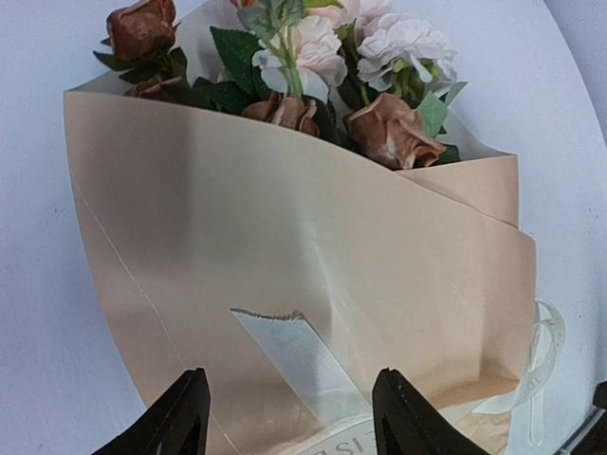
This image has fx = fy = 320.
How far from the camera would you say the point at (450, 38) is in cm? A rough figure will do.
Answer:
27
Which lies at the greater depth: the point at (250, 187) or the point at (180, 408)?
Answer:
point at (250, 187)
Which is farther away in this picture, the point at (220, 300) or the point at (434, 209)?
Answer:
point at (434, 209)
